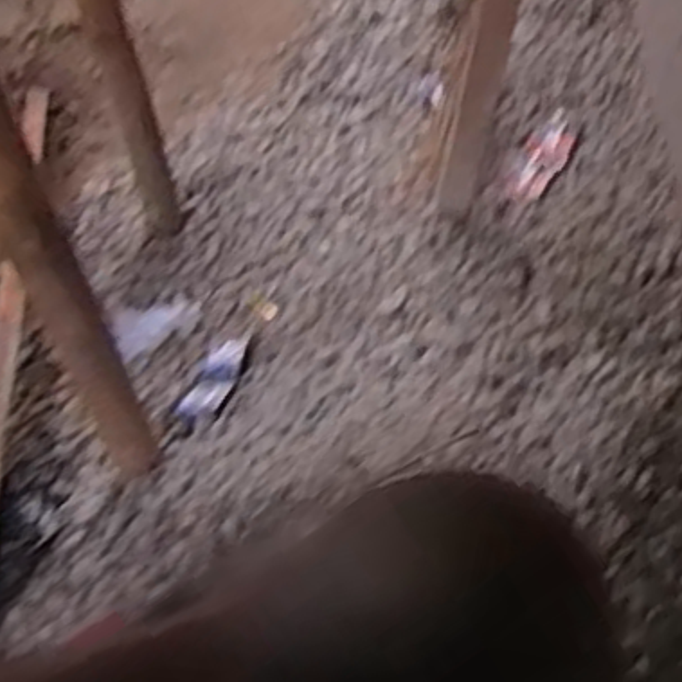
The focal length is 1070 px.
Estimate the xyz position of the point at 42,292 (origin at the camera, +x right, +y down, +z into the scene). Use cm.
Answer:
(-58.8, -9.6, 214.2)

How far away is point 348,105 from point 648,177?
2.347 feet

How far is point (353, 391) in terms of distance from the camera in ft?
5.874

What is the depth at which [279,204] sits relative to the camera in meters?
2.231

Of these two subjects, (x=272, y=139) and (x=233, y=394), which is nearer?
(x=233, y=394)

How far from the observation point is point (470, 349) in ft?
6.050

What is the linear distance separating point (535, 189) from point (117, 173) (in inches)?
34.86

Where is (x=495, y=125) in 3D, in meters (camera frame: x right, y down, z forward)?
(0.338, -0.472, 2.312)

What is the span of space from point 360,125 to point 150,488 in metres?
1.067

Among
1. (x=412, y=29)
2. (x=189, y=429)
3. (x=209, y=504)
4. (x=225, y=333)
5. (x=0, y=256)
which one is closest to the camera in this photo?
(x=209, y=504)

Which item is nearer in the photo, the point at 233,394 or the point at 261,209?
the point at 233,394

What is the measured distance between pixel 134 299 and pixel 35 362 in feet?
0.716

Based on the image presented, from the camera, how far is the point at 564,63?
7.915ft

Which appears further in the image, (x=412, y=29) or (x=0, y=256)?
(x=412, y=29)

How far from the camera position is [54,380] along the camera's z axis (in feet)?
6.544

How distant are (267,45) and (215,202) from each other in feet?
1.733

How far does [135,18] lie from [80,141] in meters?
0.373

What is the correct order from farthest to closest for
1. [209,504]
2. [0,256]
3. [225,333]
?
[0,256], [225,333], [209,504]

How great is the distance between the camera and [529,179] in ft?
7.281

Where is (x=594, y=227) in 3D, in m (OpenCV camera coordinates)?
(0.505, -0.226, 2.098)

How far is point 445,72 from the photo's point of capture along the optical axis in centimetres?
243.9

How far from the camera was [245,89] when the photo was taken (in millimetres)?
2481

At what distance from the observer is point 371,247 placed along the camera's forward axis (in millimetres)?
2112
